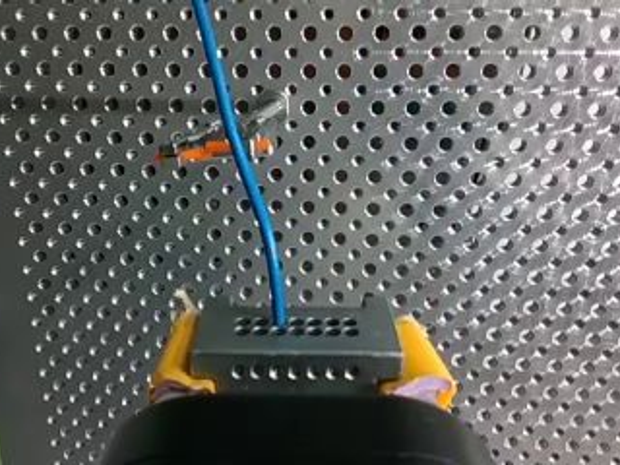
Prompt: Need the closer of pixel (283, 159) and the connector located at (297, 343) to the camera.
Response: the connector located at (297, 343)

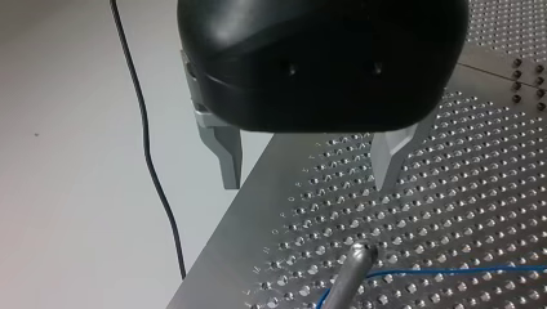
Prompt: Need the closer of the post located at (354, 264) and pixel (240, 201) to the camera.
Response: the post located at (354, 264)

